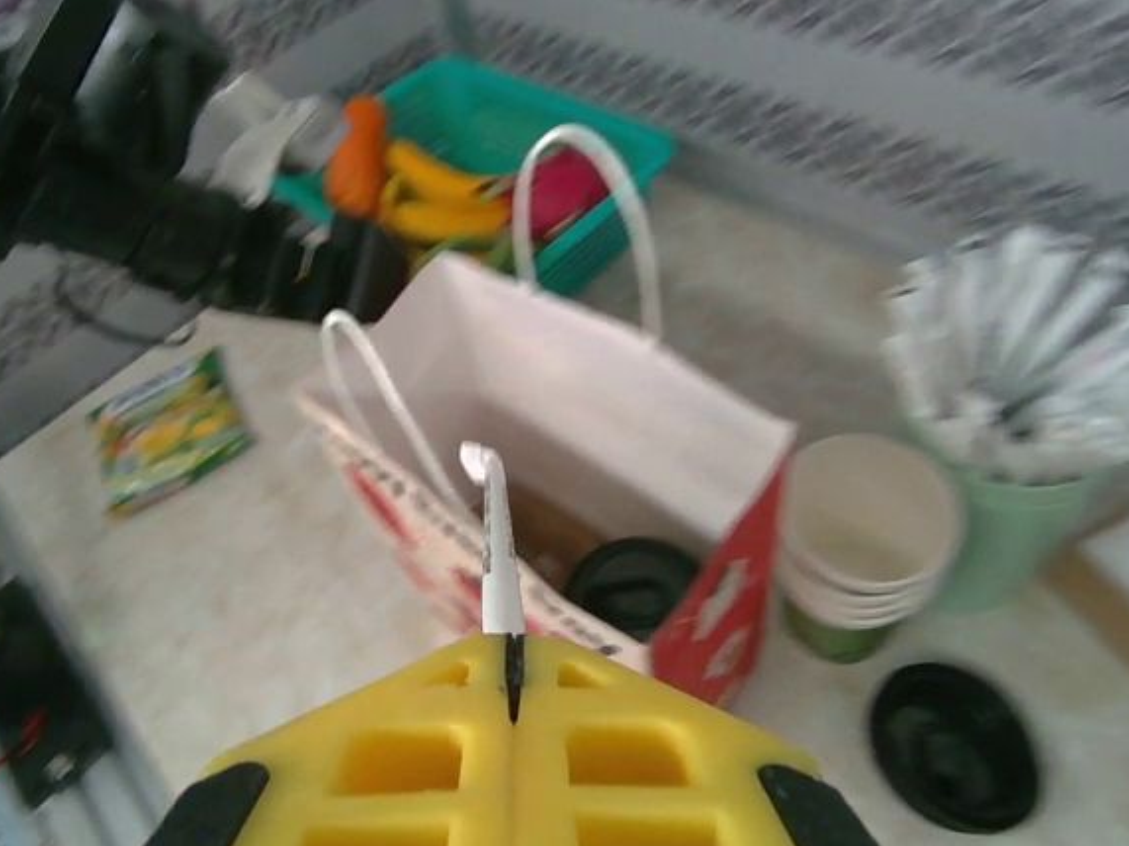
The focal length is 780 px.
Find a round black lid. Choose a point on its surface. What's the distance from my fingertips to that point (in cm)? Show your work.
Where the fingertips would meet: at (517, 679), depth ≈ 9.3 cm
Round black lid: at (954, 752), depth ≈ 43.8 cm
Forward = object depth - fingertip depth = 43.8 - 9.3 = 34.5 cm
Right of the fingertips ≈ 25.1 cm
Down from the fingertips ≈ 17.3 cm
Straight-line distance = √(forward² + right² + down²) = √(34.5² + 25.1² + 17.3²) = 46.0 cm
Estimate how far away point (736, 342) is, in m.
0.677
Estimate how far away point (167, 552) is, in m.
0.663
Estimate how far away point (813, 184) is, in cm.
75.1
